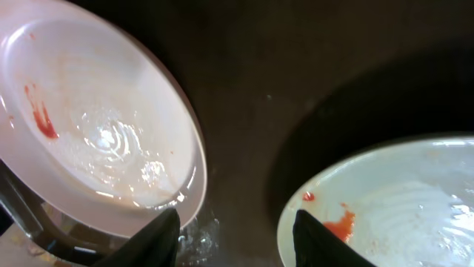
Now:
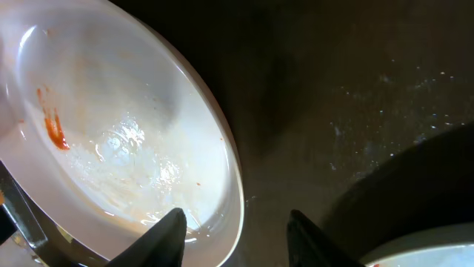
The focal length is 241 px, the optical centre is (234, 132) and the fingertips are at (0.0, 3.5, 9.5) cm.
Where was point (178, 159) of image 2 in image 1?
[152, 133]
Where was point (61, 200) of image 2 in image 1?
[55, 185]
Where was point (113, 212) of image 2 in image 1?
[104, 191]
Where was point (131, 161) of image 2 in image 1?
[114, 141]
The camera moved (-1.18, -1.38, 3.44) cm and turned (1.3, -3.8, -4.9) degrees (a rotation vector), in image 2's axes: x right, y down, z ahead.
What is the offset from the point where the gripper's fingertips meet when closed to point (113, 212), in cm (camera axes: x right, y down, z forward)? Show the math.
Same point in image 1: (104, 191)
Lens distortion: small
Corrected for the turn = (104, 191) rotated by (-1.3, 3.8, 4.9) degrees = (119, 184)
Disparity in y = 184 - 212 = -28 px
Pixels from centre = 184 - 132 = 52 px
Depth = (focal length * move down - pixels from centre * move ahead) / disparity = (241 * (-1.38) - 52 * 3.44) / (-28) = (-332.58 - 178.88) / (-28) = -511.46 / (-28) = 18.3 cm
Right of the camera = (x - centre x) * depth / focal length = (113 - 234) * 18.3 / 241 = -9.2 cm
Down from the camera = (y - centre y) * depth / focal length = (212 - 132) * 18.3 / 241 = 6.1 cm
From the fingertips = (right, down, depth) - fingertips = (-9.2, 6.1, 18.3) - (0.0, 3.5, 9.5) = (-9.2, 2.6, 8.8) cm
Would the fingertips close on that exact spot? no
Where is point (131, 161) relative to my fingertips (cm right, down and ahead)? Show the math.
Same point in image 1: (114, 141)
Lens distortion: small
Corrected for the turn = (114, 141) rotated by (-1.3, 3.8, 4.9) degrees = (133, 137)
Disparity in y = 137 - 161 = -24 px
Pixels from centre = 137 - 132 = 5 px
Depth = (focal length * move down - pixels from centre * move ahead) / disparity = (241 * (-1.38) - 5 * 3.44) / (-24) = (-332.58 - 17.2) / (-24) = -349.78 / (-24) = 14.6 cm
Right of the camera = (x - centre x) * depth / focal length = (131 - 234) * 14.6 / 241 = -6.2 cm
Down from the camera = (y - centre y) * depth / focal length = (161 - 132) * 14.6 / 241 = 1.8 cm
From the fingertips = (right, down, depth) - fingertips = (-6.2, 1.8, 14.6) - (0.0, 3.5, 9.5) = (-6.2, -1.7, 5.1) cm
Would the fingertips close on that exact spot? no
